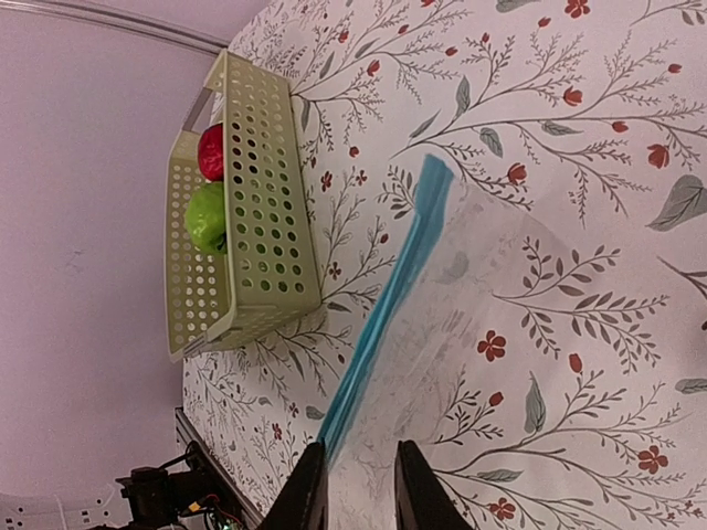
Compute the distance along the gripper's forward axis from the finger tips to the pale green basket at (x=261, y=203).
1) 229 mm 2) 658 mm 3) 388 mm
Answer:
1
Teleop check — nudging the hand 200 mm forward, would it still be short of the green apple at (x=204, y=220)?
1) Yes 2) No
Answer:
1
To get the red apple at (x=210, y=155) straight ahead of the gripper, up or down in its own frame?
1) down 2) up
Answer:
2
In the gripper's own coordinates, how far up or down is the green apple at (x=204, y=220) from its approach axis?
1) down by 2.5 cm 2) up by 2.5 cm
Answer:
1
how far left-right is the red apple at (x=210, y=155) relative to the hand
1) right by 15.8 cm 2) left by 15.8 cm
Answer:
2
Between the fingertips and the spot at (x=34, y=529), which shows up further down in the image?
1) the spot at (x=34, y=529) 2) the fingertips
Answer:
1
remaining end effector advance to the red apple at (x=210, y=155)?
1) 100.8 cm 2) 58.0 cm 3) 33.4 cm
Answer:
3
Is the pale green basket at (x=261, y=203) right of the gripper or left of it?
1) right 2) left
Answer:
2
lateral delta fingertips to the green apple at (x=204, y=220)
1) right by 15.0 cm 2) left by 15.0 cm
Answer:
2
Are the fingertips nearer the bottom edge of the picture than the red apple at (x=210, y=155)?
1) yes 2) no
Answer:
1
